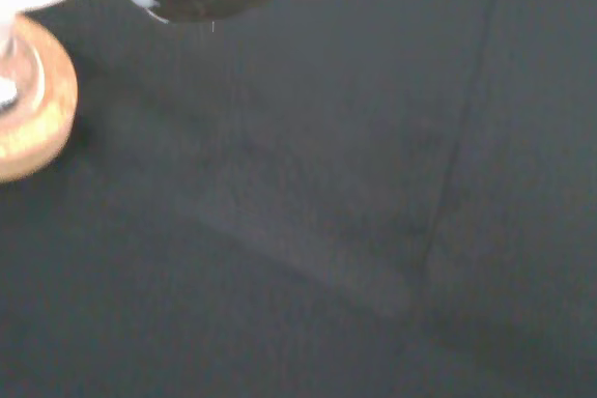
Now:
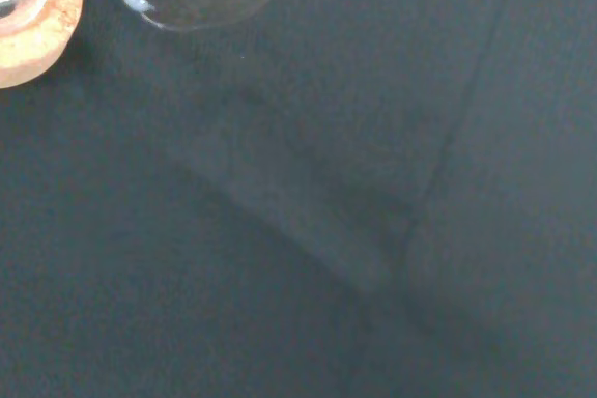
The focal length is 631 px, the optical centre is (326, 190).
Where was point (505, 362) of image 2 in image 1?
[548, 369]
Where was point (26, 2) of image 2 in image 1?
[26, 96]
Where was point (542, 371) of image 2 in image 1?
[590, 374]
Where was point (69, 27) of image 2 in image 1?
[68, 111]
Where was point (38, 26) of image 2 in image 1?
[40, 115]
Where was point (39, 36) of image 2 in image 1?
[42, 124]
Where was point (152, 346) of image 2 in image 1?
[185, 397]
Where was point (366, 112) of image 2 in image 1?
[365, 143]
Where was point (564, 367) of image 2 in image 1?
out of view
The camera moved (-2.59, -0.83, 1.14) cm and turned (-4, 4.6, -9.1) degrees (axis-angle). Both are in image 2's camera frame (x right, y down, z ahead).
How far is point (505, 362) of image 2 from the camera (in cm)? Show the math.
In image 1: (548, 369)
Lens distortion: small
Without the rotation = (548, 369) rotated by (4, -4.6, 9.1) degrees = (463, 346)
Disparity in x = 463 - 505 = -42 px
Pixels from centre = 463 - 326 = 137 px
Depth = (focal length * move right - pixels from centre * move ahead) / disparity = (631 * (-2.59) - 137 * 1.14) / (-42) = (-1634.29 - 156.18) / (-42) = -1790.47 / (-42) = 42.6 cm
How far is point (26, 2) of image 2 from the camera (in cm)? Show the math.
In image 1: (26, 96)
Lens distortion: small
Without the rotation = (26, 96) rotated by (4, -4.6, 9.1) degrees = (-20, -8)
Disparity in x = -20 - 26 = -46 px
Pixels from centre = -20 - 326 = -346 px
Depth = (focal length * move right - pixels from centre * move ahead) / disparity = (631 * (-2.59) - (-346) * 1.14) / (-46) = (-1634.29 - (-394.44)) / (-46) = -1239.85 / (-46) = 27.0 cm
